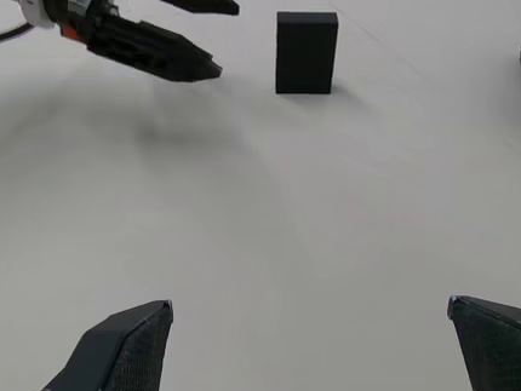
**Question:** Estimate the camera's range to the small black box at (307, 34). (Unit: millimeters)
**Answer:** 325

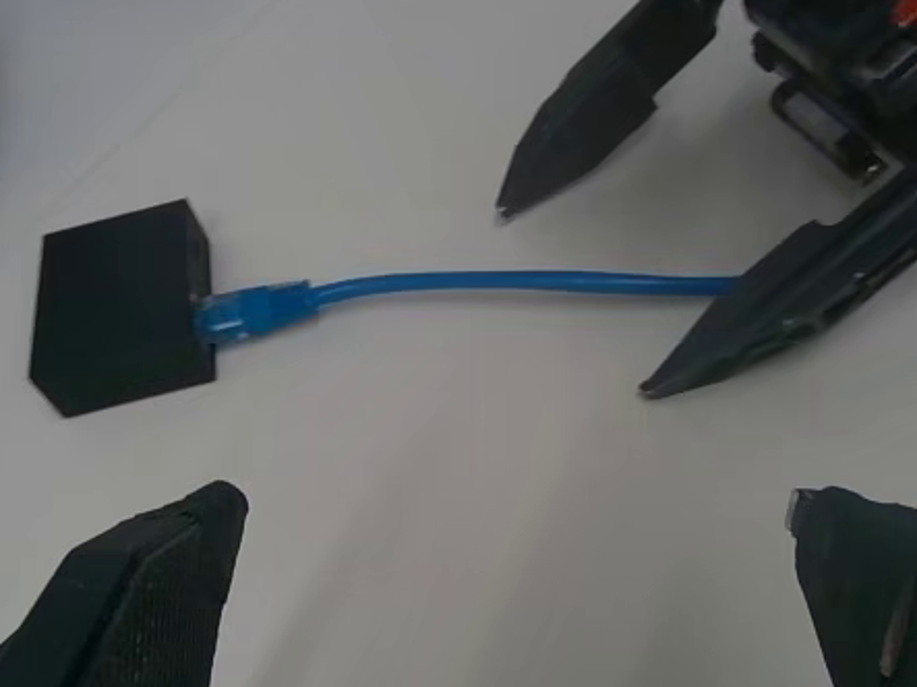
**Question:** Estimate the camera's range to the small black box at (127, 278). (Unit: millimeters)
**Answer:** 230

